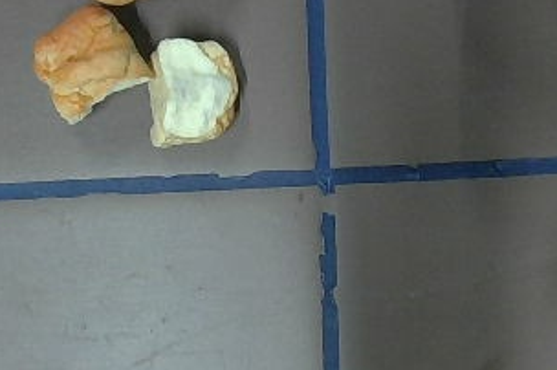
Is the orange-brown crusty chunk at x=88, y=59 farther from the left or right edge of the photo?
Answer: right
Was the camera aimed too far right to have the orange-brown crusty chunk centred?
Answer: yes
